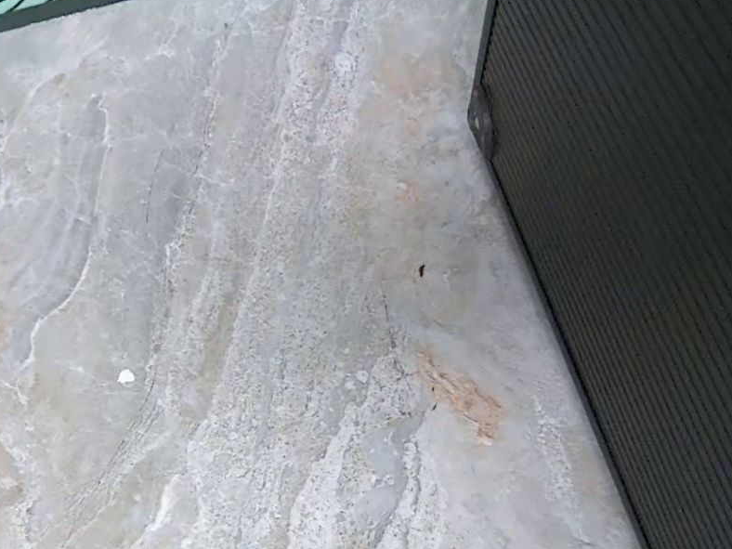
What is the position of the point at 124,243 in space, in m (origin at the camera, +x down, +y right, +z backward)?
(-0.016, -0.140, -0.351)

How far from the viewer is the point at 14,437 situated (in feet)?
0.980

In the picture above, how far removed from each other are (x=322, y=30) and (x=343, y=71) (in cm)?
3.5

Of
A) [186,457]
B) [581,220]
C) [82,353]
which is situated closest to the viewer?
[581,220]

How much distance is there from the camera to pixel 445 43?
419 millimetres

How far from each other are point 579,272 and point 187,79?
26.5 cm

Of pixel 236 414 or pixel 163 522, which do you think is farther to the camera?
pixel 236 414

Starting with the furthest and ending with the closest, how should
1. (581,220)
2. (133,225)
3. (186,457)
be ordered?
1. (133,225)
2. (186,457)
3. (581,220)

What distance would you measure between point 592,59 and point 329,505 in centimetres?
20.3

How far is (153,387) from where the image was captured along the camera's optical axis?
1.026ft

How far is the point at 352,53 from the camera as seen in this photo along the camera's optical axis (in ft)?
1.362

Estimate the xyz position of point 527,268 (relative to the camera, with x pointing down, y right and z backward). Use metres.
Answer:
(-0.001, 0.080, -0.333)

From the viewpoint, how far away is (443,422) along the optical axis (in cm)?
31.0

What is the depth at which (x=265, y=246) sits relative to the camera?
1.155ft

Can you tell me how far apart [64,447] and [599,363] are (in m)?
0.257

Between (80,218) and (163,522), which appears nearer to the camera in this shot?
(163,522)

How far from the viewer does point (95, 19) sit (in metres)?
0.427

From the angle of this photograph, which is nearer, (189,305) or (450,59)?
(189,305)

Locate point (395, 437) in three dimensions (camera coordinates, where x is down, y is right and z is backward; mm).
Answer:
(76, 14, -307)

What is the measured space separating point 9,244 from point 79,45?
0.143 meters

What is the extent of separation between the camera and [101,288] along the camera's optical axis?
1.107 feet

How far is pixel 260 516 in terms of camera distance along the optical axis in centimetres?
28.7

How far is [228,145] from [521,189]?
0.567 feet
